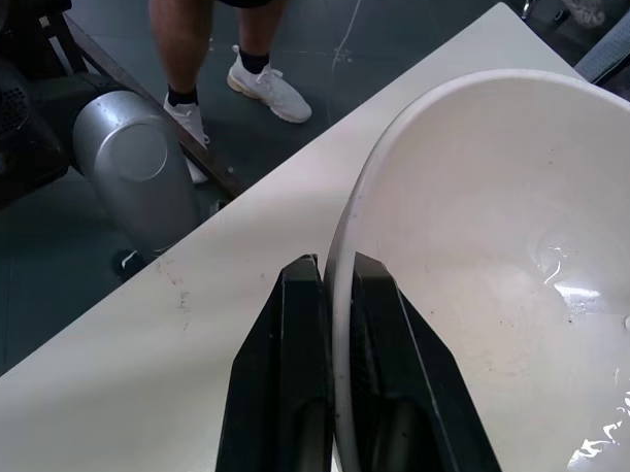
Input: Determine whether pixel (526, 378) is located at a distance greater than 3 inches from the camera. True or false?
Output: True
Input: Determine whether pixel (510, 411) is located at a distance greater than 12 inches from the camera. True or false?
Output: False
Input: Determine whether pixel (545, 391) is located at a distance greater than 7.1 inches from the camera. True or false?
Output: False
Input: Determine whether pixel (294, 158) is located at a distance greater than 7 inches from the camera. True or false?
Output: True
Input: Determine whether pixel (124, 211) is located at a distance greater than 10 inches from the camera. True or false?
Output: True
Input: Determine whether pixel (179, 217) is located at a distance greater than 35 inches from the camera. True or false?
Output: False
